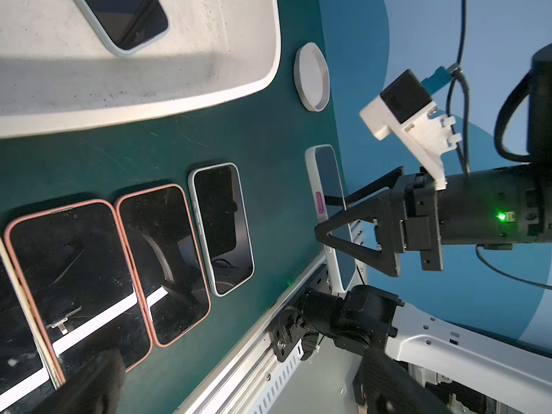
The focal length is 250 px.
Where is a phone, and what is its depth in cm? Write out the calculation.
Pixel: (213, 182)
Endpoints: (211, 166), (234, 289)
Apparent size = √((234 - 211)² + (289 - 166)²) = 125 px
Actual size ≈ 15.2 cm
Distance = focal length × actual size / apparent size = 250 × 15.2 / 125 = 30.4 cm
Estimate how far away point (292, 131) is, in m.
0.43
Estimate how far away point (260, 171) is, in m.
0.37
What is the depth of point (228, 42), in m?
0.30
